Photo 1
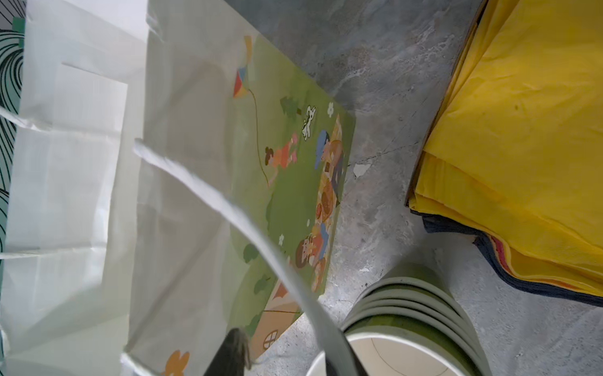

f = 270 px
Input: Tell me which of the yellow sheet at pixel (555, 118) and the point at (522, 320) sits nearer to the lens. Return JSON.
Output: {"answer": "yellow sheet at pixel (555, 118)"}
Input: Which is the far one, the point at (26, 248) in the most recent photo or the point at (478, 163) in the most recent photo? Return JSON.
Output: {"answer": "point at (478, 163) in the most recent photo"}
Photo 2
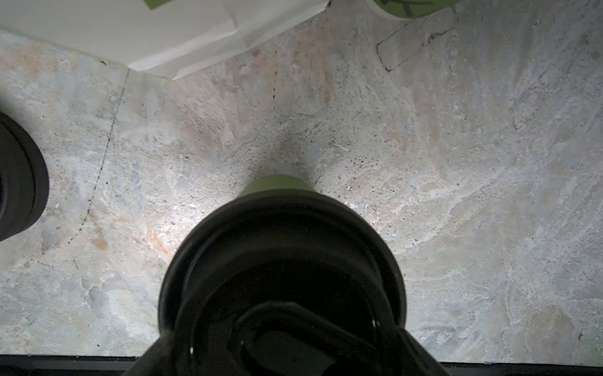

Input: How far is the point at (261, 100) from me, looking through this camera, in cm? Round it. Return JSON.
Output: {"answer_cm": 19}
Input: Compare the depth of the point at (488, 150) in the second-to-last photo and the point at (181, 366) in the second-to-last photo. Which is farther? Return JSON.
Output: {"answer": "point at (488, 150) in the second-to-last photo"}
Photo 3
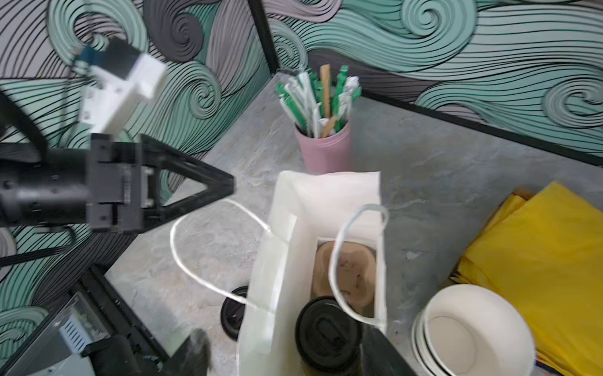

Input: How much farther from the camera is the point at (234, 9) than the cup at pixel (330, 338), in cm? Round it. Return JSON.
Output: {"answer_cm": 37}
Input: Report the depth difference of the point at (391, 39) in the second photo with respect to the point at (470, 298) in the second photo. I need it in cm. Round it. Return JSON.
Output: {"answer_cm": -5}
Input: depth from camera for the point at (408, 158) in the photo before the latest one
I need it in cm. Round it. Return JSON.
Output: {"answer_cm": 21}
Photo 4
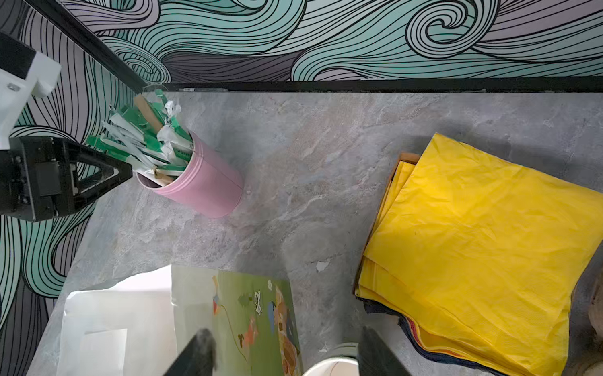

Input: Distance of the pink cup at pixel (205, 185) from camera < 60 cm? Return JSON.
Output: {"answer": true}
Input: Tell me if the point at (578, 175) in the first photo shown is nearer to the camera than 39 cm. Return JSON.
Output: {"answer": true}
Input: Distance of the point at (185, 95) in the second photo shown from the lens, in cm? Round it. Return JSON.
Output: {"answer_cm": 18}
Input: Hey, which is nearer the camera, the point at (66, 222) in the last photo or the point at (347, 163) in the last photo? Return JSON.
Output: {"answer": "point at (347, 163) in the last photo"}
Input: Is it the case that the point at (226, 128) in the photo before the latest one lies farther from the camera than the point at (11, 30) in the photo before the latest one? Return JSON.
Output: {"answer": true}
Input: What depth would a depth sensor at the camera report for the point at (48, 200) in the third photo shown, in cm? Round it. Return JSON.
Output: {"answer_cm": 18}
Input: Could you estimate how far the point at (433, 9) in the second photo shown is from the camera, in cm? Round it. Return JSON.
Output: {"answer_cm": 16}
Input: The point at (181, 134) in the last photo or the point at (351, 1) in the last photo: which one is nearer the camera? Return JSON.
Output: {"answer": "point at (181, 134) in the last photo"}
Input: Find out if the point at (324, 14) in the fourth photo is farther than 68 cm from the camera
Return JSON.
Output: {"answer": false}
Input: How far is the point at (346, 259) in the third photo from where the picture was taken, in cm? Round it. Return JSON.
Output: {"answer_cm": 48}
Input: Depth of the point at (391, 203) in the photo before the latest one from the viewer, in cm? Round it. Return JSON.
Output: {"answer_cm": 57}
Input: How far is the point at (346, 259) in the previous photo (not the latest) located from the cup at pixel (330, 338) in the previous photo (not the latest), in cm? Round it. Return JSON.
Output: {"answer_cm": 16}
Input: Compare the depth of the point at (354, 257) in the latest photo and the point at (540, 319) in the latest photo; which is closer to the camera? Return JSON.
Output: {"answer": "point at (540, 319) in the latest photo"}
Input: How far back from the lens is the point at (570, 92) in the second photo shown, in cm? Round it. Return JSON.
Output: {"answer_cm": 21}
